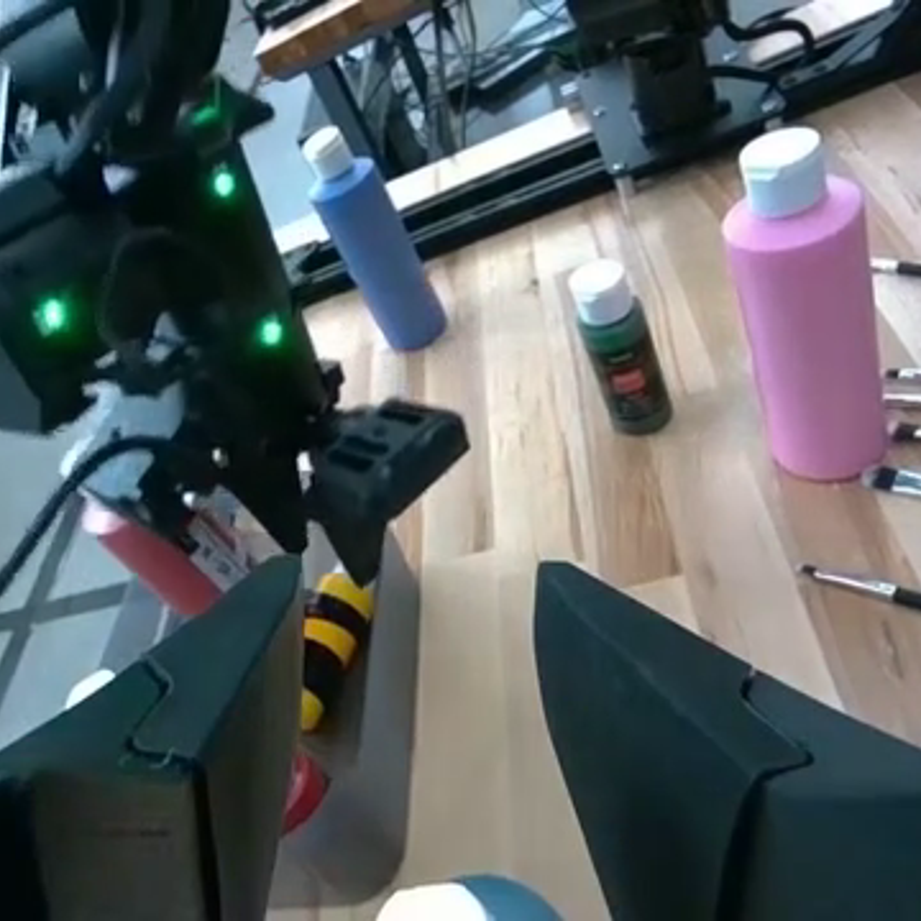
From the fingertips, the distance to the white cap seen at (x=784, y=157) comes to 27.7 centimeters.
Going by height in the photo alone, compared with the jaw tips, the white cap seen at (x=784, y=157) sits higher.
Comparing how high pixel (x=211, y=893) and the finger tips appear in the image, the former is lower.
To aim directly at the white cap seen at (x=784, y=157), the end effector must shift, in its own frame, up.
